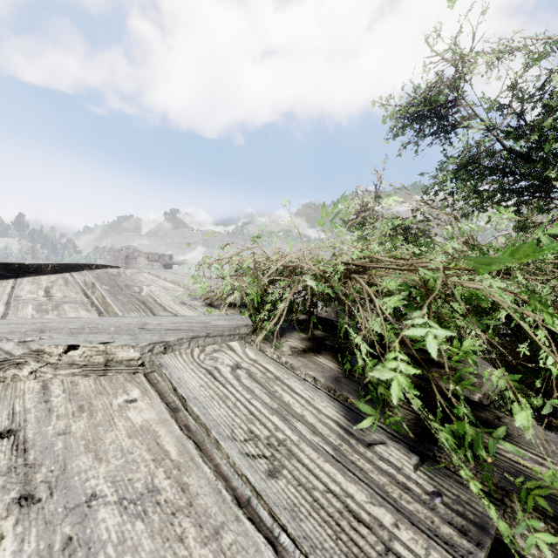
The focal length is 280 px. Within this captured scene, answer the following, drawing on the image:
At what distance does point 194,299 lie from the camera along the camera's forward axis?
2.76 m

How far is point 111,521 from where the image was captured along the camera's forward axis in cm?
63

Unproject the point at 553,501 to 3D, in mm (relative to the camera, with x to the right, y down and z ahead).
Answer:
(766, 622, 779)

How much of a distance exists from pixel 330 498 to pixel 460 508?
36 centimetres

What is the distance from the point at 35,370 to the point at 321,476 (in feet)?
4.06

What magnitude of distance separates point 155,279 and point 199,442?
13.2 ft

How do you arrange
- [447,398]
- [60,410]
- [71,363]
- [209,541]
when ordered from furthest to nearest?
[447,398] → [71,363] → [60,410] → [209,541]

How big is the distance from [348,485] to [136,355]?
103cm

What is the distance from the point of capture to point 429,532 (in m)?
0.67

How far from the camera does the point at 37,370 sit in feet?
3.91

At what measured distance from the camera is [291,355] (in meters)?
1.62

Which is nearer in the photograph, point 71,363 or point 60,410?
point 60,410

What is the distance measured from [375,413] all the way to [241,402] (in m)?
0.51

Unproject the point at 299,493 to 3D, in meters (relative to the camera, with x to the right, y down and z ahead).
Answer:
(0.05, 0.55, 0.72)

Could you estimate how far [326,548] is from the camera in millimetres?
595

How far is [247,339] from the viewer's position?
69.7 inches

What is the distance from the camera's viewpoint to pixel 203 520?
0.65m

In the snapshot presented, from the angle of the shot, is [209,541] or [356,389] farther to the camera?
[356,389]

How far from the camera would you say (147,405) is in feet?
3.56

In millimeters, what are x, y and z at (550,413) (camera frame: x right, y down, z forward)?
(4304, 2135, 4422)

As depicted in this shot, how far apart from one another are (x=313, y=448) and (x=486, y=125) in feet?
16.4

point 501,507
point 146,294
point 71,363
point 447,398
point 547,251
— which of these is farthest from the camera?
point 146,294

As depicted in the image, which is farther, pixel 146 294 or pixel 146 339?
pixel 146 294
